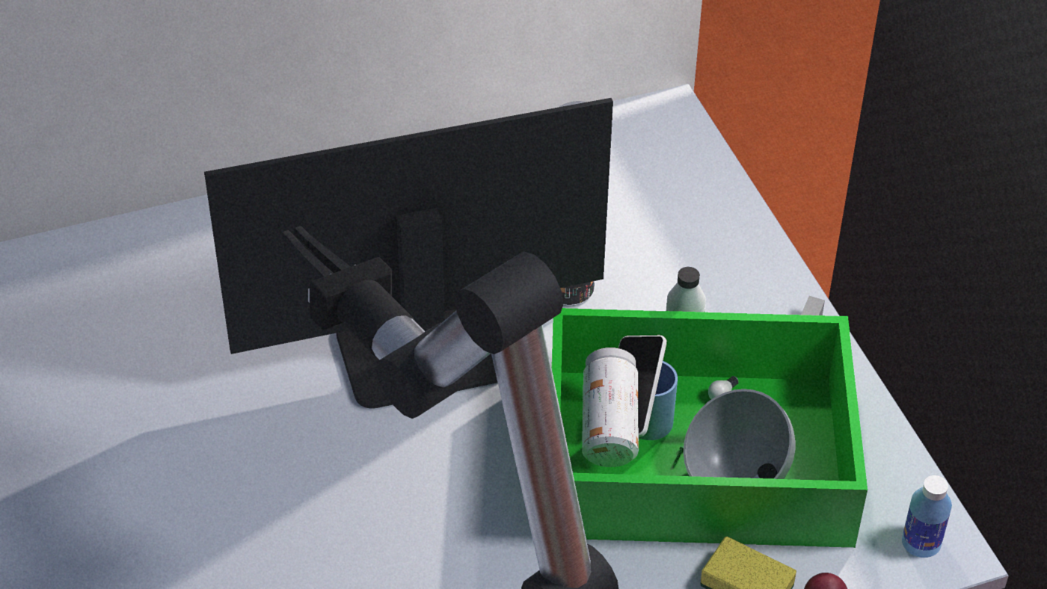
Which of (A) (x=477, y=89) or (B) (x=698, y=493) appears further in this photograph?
(A) (x=477, y=89)

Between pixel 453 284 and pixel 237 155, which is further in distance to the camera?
pixel 237 155

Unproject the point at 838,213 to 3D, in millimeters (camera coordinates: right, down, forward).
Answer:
(679, -175, 4239)

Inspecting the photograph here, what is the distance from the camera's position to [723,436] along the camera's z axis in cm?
263.0

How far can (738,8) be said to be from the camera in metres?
4.736

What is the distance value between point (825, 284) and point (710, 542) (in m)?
1.624

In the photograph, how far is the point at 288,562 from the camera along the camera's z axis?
252.3cm

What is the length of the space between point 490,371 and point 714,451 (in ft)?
1.113

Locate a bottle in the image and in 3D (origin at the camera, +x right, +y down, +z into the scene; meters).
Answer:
(927,518), at (0.510, 0.282, 2.480)

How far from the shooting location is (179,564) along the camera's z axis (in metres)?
2.519

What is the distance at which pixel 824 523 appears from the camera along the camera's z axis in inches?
98.94

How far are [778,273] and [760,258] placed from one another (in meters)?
0.039

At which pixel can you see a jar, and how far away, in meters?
(610, 408), 2.510 meters

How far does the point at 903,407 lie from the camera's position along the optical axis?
11.645 ft

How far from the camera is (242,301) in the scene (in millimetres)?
2602

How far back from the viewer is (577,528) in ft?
7.380

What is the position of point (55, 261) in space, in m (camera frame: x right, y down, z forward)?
(-0.690, -0.048, 2.899)

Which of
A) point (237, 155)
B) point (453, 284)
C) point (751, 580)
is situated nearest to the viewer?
point (751, 580)

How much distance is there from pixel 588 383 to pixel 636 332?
0.545 ft
